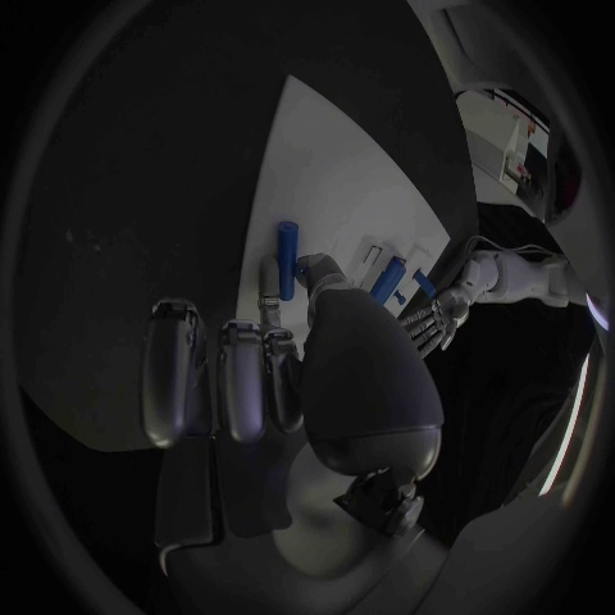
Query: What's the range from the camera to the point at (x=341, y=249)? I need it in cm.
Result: 15.6 cm
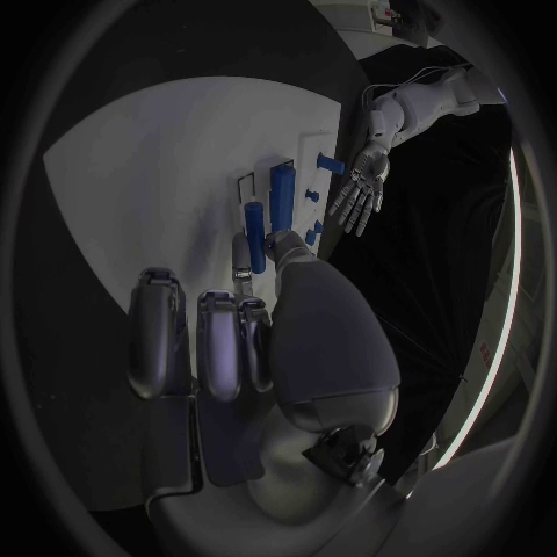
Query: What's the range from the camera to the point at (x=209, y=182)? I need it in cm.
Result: 10.7 cm
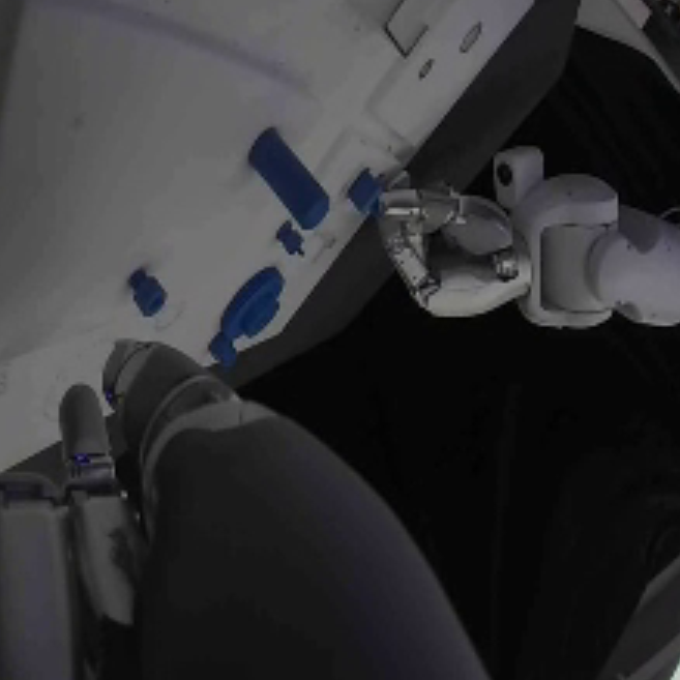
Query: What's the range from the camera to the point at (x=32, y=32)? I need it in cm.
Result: 6.6 cm
